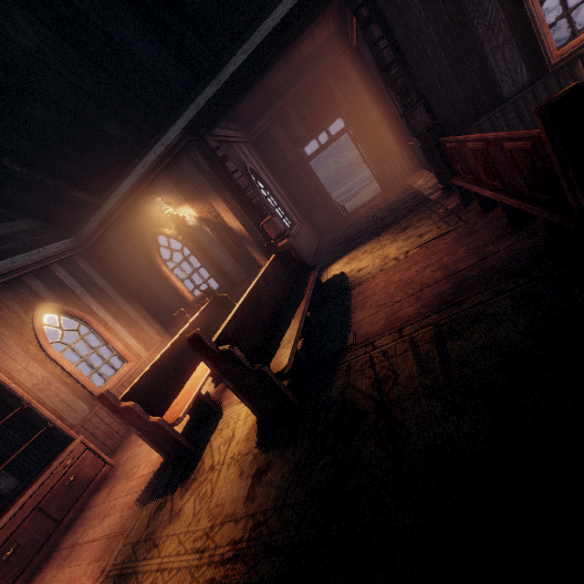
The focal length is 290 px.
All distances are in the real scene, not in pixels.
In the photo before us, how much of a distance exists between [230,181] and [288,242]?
74.8 inches

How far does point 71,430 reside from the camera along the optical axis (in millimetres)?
5348

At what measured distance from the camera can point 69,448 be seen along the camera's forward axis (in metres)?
4.70

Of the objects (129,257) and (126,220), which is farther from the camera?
(129,257)

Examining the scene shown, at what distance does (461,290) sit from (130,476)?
5.13m

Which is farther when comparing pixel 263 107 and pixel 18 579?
pixel 263 107

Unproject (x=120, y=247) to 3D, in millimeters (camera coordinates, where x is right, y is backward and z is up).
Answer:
(-4211, -7188, 1089)

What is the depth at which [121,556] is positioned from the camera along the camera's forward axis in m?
2.90

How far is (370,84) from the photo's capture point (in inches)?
318

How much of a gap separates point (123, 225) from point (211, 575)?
6.90 metres

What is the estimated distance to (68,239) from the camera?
702 cm

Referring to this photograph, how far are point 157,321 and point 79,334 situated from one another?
196 cm

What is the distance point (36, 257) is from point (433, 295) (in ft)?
25.2

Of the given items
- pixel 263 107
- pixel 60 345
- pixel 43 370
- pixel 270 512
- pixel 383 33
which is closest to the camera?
pixel 270 512

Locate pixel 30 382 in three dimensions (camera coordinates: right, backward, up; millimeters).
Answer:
(-4662, -5207, -1619)

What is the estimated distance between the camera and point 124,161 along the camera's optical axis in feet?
20.4

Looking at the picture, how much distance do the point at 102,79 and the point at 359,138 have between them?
254 inches

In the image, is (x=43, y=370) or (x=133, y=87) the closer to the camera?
(x=133, y=87)

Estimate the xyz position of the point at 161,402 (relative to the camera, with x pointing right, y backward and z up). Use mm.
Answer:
(-1803, -4020, -1526)

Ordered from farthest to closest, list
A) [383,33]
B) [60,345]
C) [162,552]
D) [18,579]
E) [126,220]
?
[60,345], [126,220], [383,33], [18,579], [162,552]

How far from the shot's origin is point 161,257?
23.3ft

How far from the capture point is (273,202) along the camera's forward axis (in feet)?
27.0

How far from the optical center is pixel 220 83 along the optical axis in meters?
5.17
